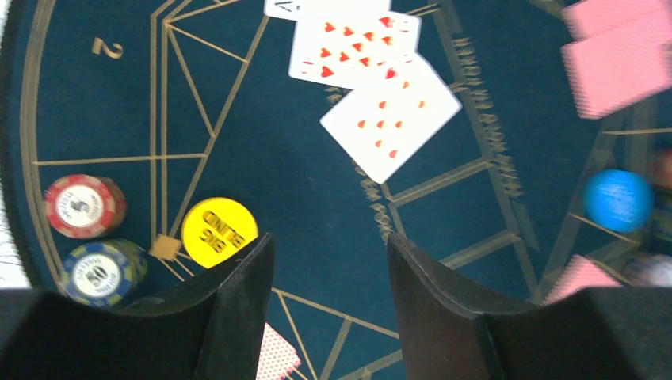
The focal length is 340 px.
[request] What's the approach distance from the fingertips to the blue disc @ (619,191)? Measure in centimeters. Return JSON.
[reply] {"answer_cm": 9.6}
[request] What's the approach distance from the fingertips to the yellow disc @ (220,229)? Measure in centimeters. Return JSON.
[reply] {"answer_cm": 5.2}
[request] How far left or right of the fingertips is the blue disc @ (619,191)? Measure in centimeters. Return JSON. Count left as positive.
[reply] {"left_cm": -23.2}
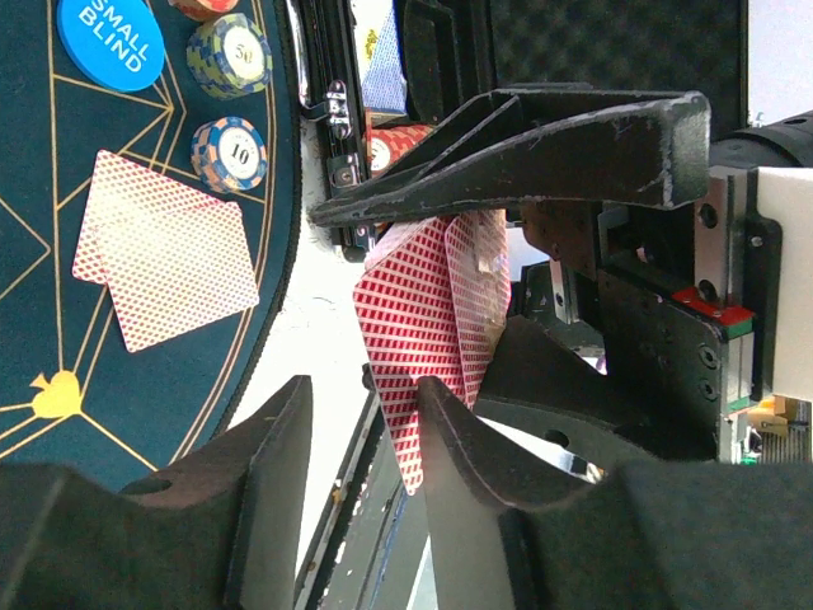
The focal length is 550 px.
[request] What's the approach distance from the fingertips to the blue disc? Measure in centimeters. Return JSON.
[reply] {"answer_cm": 18.4}
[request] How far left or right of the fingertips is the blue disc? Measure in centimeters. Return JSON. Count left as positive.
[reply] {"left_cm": 12.3}
